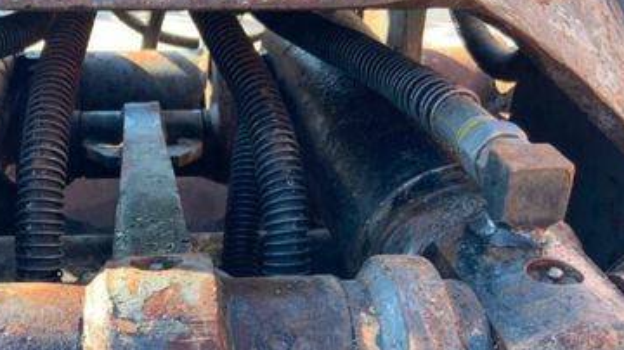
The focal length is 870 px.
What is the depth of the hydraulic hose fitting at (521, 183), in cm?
56.1
